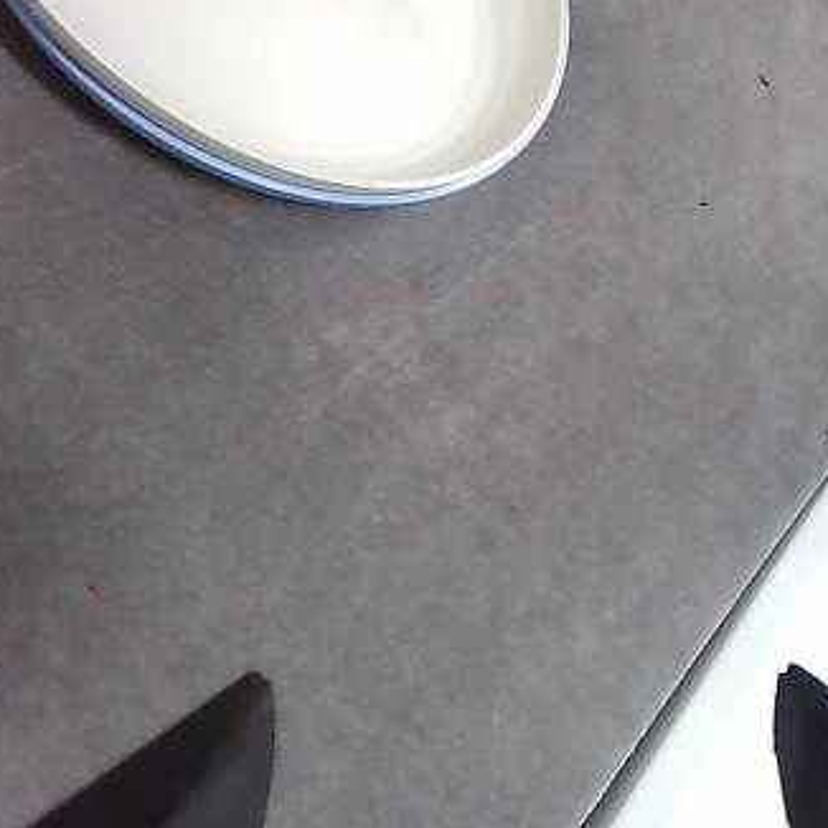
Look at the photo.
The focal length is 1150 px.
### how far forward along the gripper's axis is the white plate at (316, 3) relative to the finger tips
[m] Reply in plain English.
Along the tool axis, the white plate sits beyond the tool tip by 0.299 metres.

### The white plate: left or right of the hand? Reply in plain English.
Relative to the end effector, the white plate falls on the left.

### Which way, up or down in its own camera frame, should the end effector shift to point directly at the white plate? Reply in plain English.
In the gripper's camera frame, the direction toward the white plate is up.

